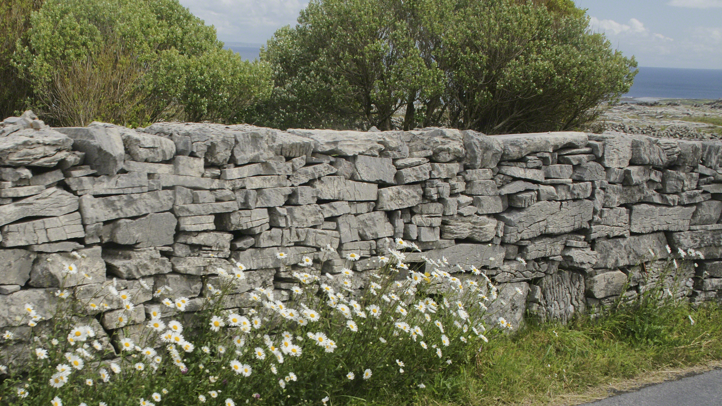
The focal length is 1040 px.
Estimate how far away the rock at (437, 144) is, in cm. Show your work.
Endpoints: (404, 141), (462, 141)
Real span ≈ 30.1 cm
Span in the image = 462 − 404 = 58 px
Distance = focal length × real span ÷ span in the image = 1040 × 30.1 ÷ 58 = 539.7 cm
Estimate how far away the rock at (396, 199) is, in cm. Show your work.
Endpoints: (377, 200), (422, 193)
Real span ≈ 24.4 cm
Span in the image = √((422 − 377)² + (200 − 193)²) = 46 px
Distance = focal length × real span ÷ span in the image = 1040 × 24.4 ÷ 46 = 551.7 cm
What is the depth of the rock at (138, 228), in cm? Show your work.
Endpoints: (101, 234), (175, 227)
Real span ≈ 33.2 cm
Span in the image = √((175 − 101)² + (234 − 227)²) = 74 px
Distance = focal length × real span ÷ span in the image = 1040 × 33.2 ÷ 74 = 466.6 cm
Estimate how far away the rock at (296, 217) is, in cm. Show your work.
Endpoints: (269, 218), (323, 214)
Real span ≈ 26.6 cm
Span in the image = √((323 − 269)² + (218 − 214)²) = 54 px
Distance = focal length × real span ÷ span in the image = 1040 × 26.6 ÷ 54 = 512.3 cm
